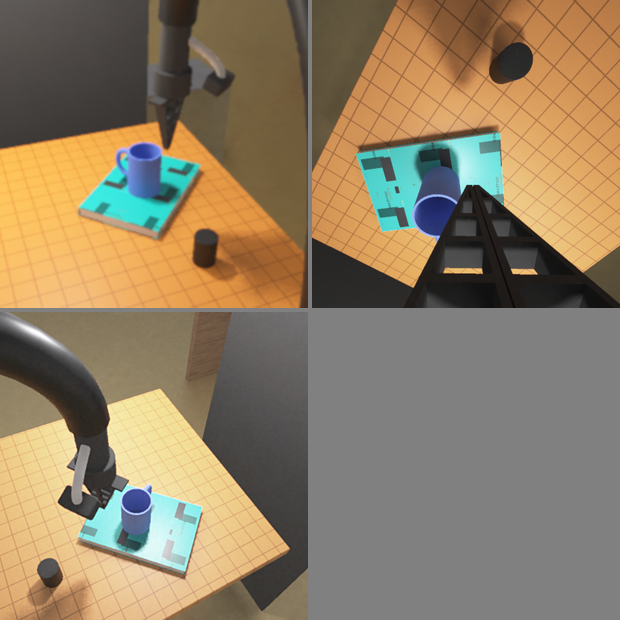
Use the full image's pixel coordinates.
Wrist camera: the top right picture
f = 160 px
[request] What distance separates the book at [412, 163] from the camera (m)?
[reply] 0.275 metres.
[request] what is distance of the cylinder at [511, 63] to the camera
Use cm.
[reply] 21.2 centimetres.
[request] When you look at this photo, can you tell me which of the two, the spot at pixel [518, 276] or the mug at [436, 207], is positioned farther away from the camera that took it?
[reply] The mug at [436, 207].
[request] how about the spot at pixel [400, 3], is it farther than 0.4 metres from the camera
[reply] Nope.
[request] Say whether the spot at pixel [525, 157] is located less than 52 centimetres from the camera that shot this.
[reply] Yep.
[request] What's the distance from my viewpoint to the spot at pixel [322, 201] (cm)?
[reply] 30.2 centimetres.
